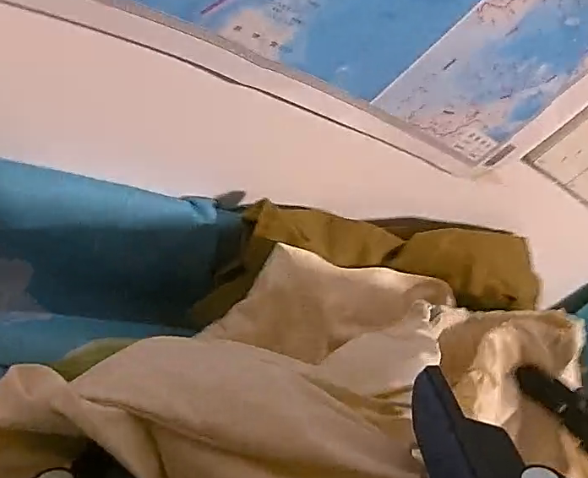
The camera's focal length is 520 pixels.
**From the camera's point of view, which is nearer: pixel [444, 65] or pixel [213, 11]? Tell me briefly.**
It looks like pixel [213, 11] is nearer.

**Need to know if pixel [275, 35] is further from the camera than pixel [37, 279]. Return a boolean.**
false

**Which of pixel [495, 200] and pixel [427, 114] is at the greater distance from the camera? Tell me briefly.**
Pixel [495, 200] lies farther out.

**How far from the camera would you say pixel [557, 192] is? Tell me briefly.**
I'd estimate 48.2 cm.

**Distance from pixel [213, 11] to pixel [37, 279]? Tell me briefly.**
It comes to 18.7 cm.

